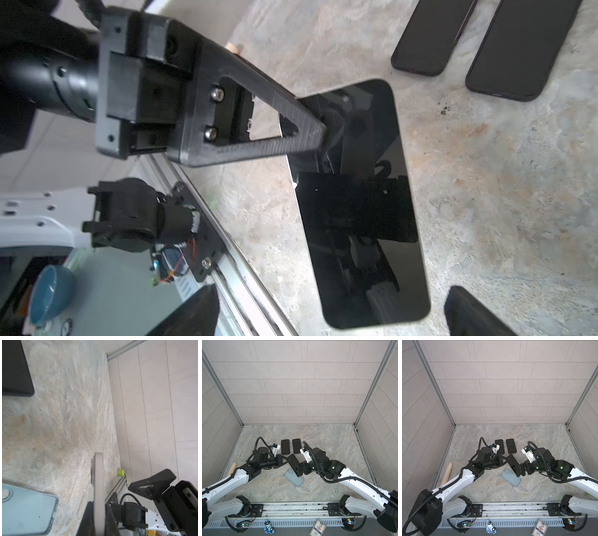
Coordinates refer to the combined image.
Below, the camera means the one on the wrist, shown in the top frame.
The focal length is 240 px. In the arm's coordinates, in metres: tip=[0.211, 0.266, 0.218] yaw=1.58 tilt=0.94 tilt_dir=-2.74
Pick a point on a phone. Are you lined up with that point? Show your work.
Phone: pixel (363, 200)
Going straight down, the gripper lands at: (375, 287)
Error right in the image: about 0.004 m
Error up in the image: about 0.047 m
Image right, in the arm's axes = (cos(yaw), sin(yaw)) = (cos(1.58), sin(1.58)) = (-0.009, 1.000)
Image up, in the arm's axes = (-sin(yaw), cos(yaw)) = (-1.000, -0.009)
Move = error right * image right + error up * image up = 0.004 * (-0.009, 1.000) + 0.047 * (-1.000, -0.009) = (-0.047, 0.004) m
New position = tip + move = (0.211, 0.266) + (-0.047, 0.004) = (0.164, 0.270) m
Length of the move = sqrt((-0.047)^2 + 0.004^2) = 0.047 m
Lined up (within 0.02 m)? 0.047 >= 0.02, so no
